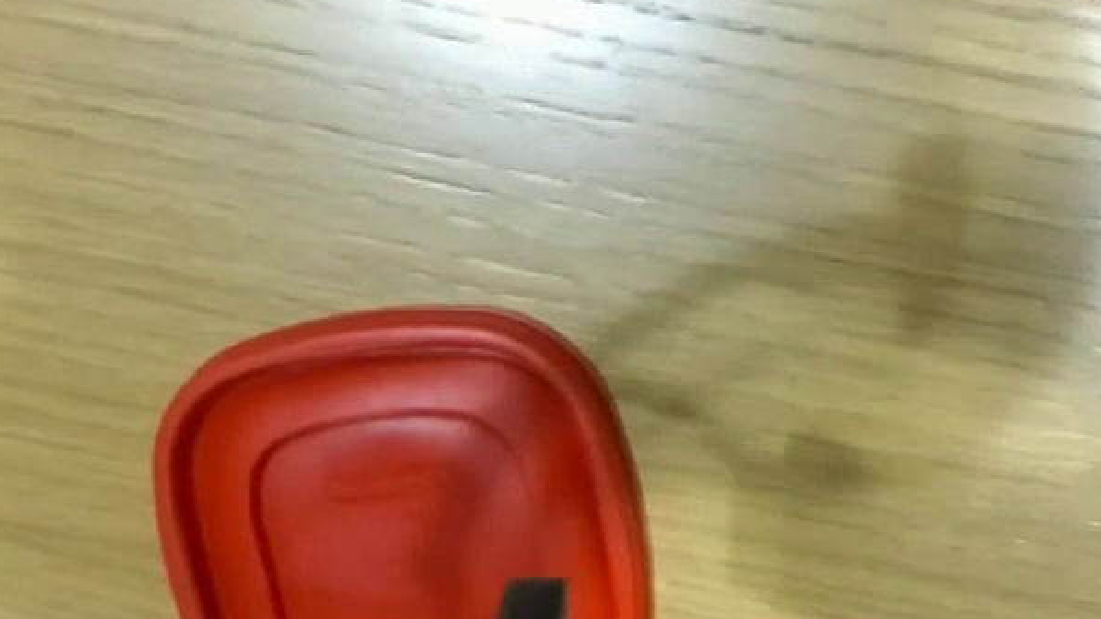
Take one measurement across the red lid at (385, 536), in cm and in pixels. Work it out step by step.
Physical size ≈ 11.6 cm
Endpoints: (165, 562), (642, 506)
Size in pixels = √((642 - 165)² + (562 - 506)²) = 480 px
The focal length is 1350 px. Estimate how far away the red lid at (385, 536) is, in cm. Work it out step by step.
Depth = focal length · physical size / size in pixels = 1350 · 11.6 / 480 = 32.6 cm
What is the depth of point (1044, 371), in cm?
30.3
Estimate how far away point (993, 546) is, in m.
0.32
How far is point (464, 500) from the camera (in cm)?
32.0
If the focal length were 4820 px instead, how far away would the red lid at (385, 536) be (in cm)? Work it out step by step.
Depth = focal length · physical size / size in pixels = 4820 · 11.6 / 480 = 116.5 cm
